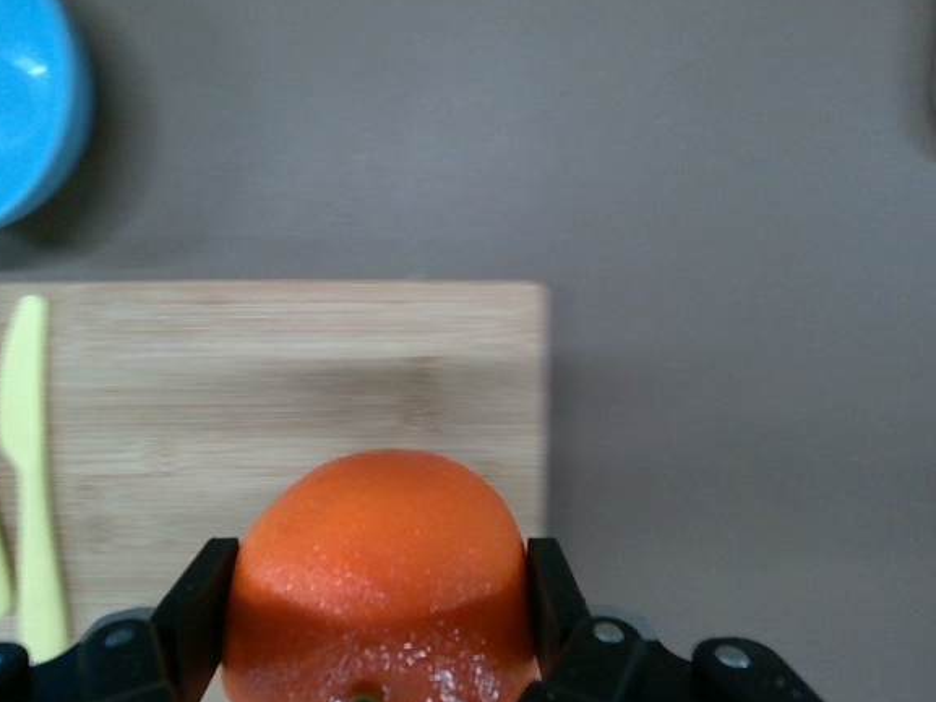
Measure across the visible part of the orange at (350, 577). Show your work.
Physical size: about 6.4 cm
Edges: (234, 577), (524, 577)
Apparent size = 524 - 234 = 290 px
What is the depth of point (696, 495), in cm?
31.3
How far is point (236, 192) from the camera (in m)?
0.296
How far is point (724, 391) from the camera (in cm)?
30.9
